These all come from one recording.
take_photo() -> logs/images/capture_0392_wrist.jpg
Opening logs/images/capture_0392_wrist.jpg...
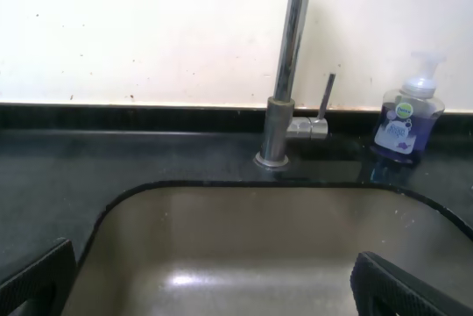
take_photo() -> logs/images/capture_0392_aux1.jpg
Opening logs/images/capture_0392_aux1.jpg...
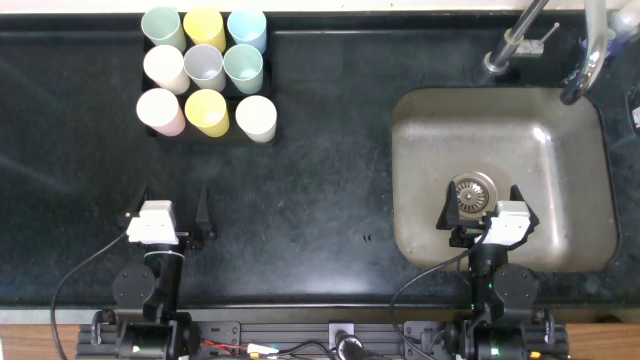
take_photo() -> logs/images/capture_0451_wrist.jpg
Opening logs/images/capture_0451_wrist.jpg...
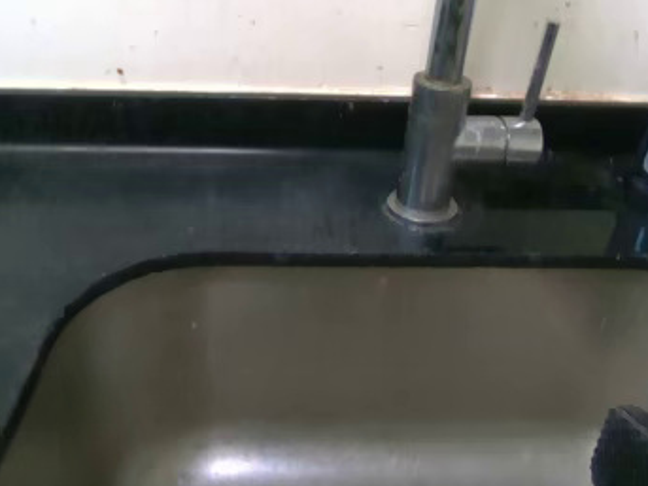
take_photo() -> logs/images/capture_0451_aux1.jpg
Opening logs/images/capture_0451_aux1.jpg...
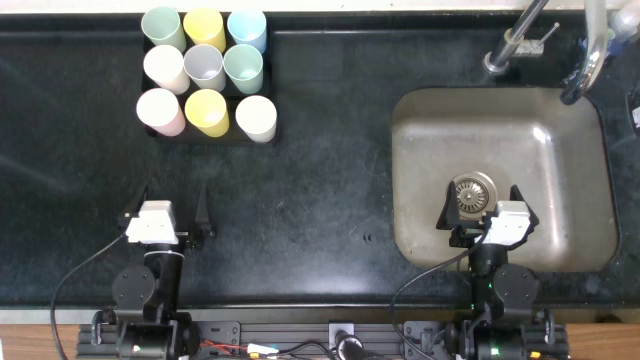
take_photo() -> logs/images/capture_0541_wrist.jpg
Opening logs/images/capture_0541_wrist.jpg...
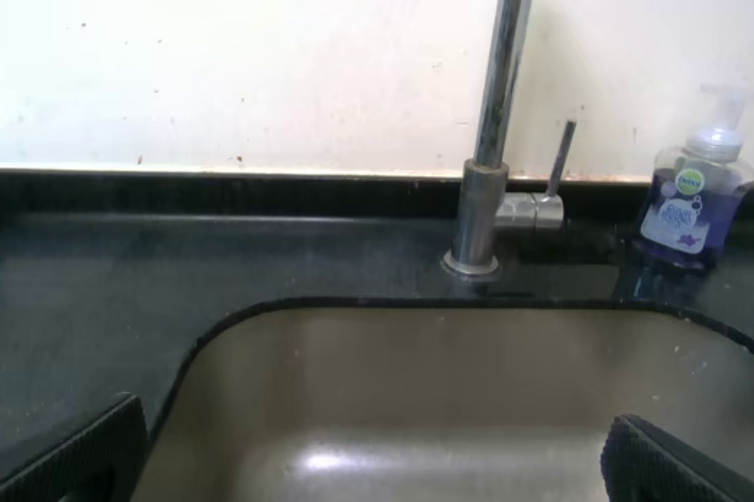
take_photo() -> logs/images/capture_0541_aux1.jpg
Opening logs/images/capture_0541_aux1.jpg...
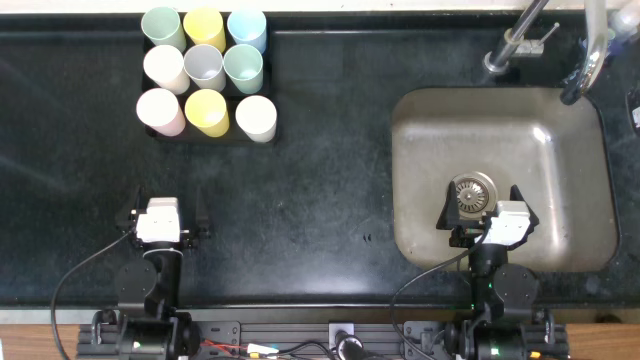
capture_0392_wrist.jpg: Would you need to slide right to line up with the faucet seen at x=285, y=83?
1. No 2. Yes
2
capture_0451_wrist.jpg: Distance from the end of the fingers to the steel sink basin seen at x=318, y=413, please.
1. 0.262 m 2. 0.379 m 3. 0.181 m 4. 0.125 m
2
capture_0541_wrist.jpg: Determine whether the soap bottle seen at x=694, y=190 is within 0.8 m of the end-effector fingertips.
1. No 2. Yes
2
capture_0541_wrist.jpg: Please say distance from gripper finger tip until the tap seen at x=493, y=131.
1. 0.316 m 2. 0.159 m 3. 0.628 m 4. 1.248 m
1
